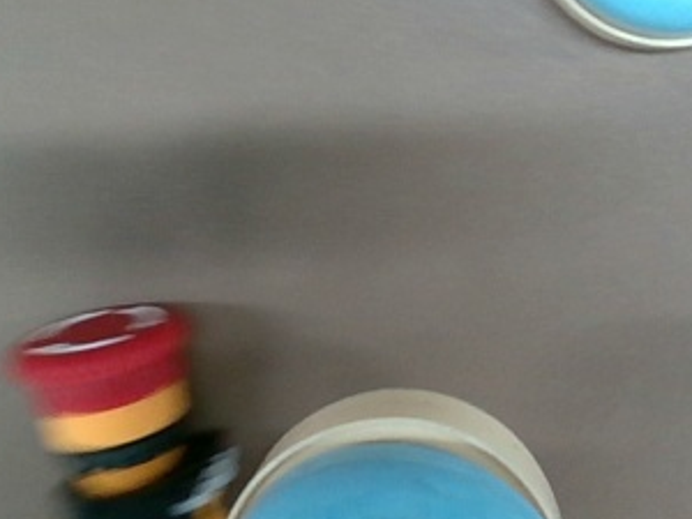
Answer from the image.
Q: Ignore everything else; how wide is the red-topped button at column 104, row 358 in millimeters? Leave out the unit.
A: 37
